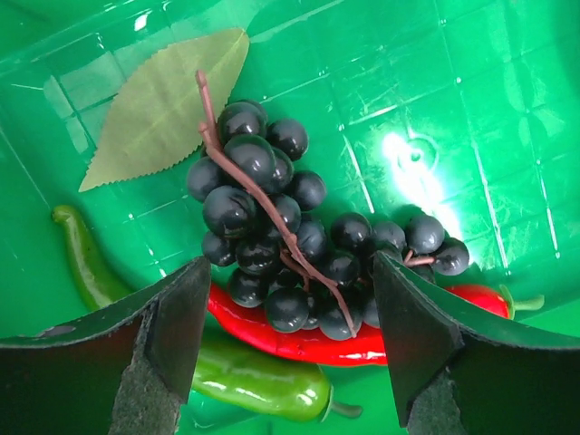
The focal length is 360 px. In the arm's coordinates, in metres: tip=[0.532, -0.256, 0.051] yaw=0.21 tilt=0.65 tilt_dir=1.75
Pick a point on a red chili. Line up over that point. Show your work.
Red chili: pixel (309, 346)
Where the gripper would land: (291, 263)
Gap right in the image ≈ 0.008 m
Gap up in the image ≈ -0.045 m
Image right, in the arm's axes = (cos(yaw), sin(yaw)) = (cos(0.21), sin(0.21)) = (0.978, 0.208)
Image up, in the arm's axes = (-sin(yaw), cos(yaw)) = (-0.208, 0.978)
Move = gap right × image right + gap up × image up = 0.008 × (0.978, 0.208) + (-0.045) × (-0.208, 0.978) = (0.017, -0.042) m
New position = tip + move = (0.532, -0.256) + (0.017, -0.042) = (0.549, -0.298) m
Distance to move = √(0.017² + (-0.042)²) = 0.045 m
Lined up to begin with (within 0.02 m)? 0.045 ≥ 0.02, so no
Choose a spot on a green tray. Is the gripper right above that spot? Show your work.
Green tray: pixel (438, 106)
Where the gripper would land: (291, 263)
Gap right in the image ≈ 0.069 m
Gap up in the image ≈ 0.065 m
Image right, in the arm's axes = (cos(yaw), sin(yaw)) = (cos(0.21), sin(0.21)) = (0.978, 0.208)
Image up, in the arm's axes = (-sin(yaw), cos(yaw)) = (-0.208, 0.978)
Move = gap right × image right + gap up × image up = 0.069 × (0.978, 0.208) + 0.065 × (-0.208, 0.978) = (0.054, 0.078) m
New position = tip + move = (0.532, -0.256) + (0.054, 0.078) = (0.586, -0.178) m
Distance to move = √(0.054² + 0.078²) = 0.095 m
Lined up (within 0.02 m)? 0.095 ≥ 0.02, so no
